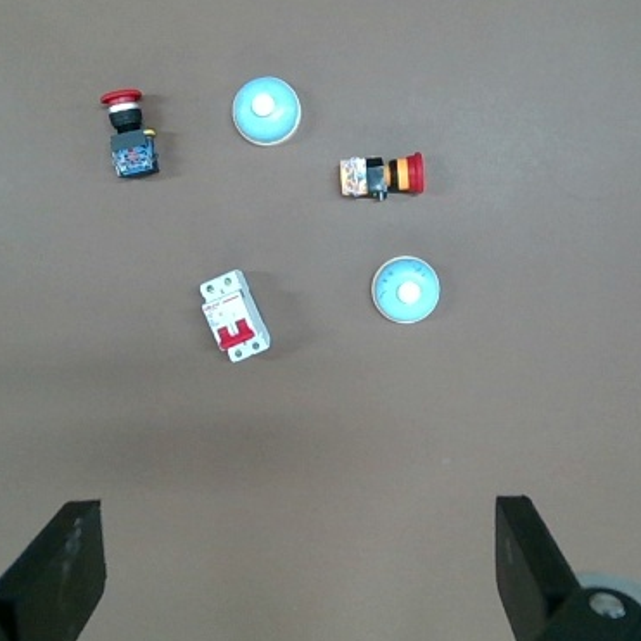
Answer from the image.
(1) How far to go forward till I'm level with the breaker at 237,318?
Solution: The breaker at 237,318 is 420 mm ahead.
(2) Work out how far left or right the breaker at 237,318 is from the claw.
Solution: 77 mm to the left to line up with the breaker at 237,318.
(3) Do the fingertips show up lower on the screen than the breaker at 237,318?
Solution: Yes.
